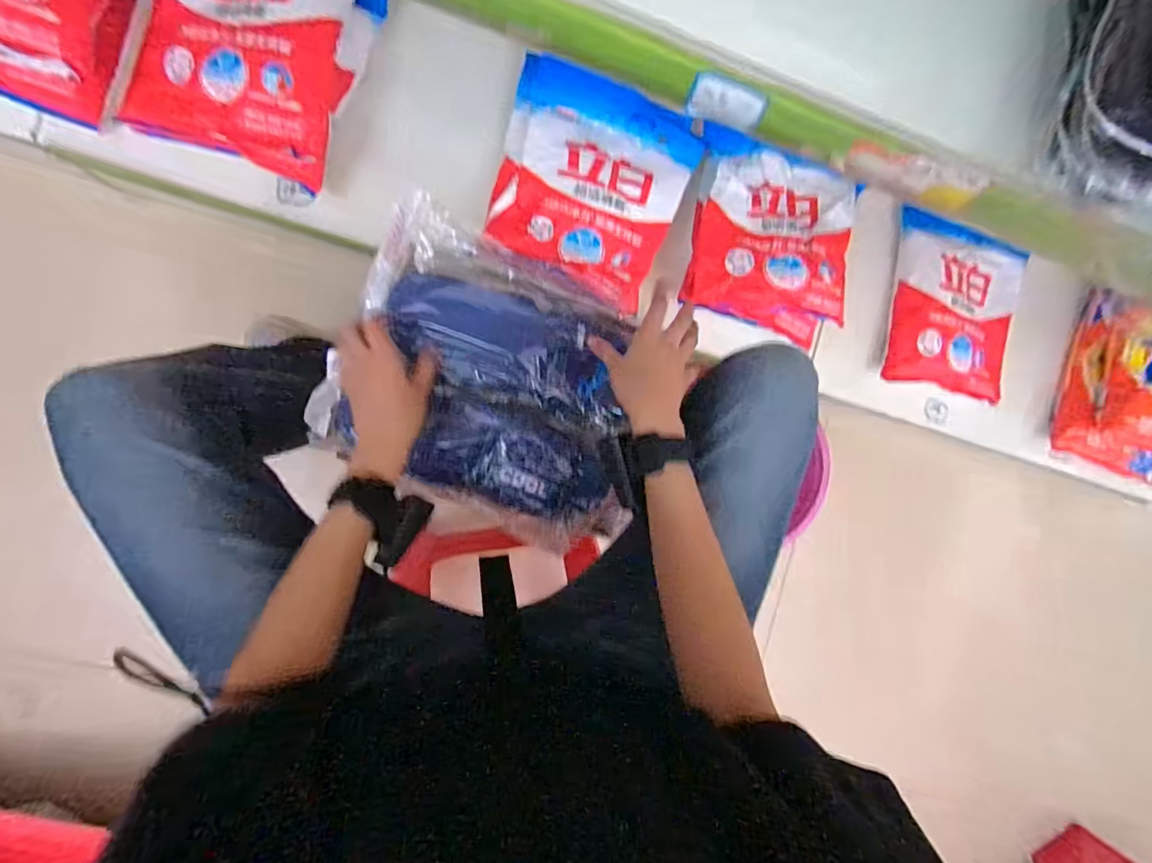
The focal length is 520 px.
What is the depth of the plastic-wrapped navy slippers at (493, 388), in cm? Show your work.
Edges: (327, 358), (633, 498)
Physical size ≈ 36.3 cm
Apparent size = √((633 − 327)² + (498 − 358)²) = 337 px
Distance from the camera = focal length × physical size ÷ apparent size = 520 × 36.3 ÷ 337 = 56.0 cm
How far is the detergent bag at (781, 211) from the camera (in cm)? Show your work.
Edges: (734, 129), (712, 309)
Physical size ≈ 26.9 cm
Apparent size = √((734 − 712)² + (309 − 129)²) = 181 px
Distance from the camera = focal length × physical size ÷ apparent size = 520 × 26.9 ÷ 181 = 77.3 cm
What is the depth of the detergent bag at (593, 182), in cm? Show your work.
Edges: (617, 82), (541, 261)
Physical size ≈ 28.0 cm
Apparent size = √((617 − 541)² + (261 − 82)²) = 194 px
Distance from the camera = focal length × physical size ÷ apparent size = 520 × 28.0 ÷ 194 = 75.1 cm
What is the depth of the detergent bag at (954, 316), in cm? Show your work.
Edges: (962, 224), (929, 385)
Physical size ≈ 28.0 cm
Apparent size = √((962 − 929)² + (385 − 224)²) = 164 px
Distance from the camera = focal length × physical size ÷ apparent size = 520 × 28.0 ÷ 164 = 88.8 cm
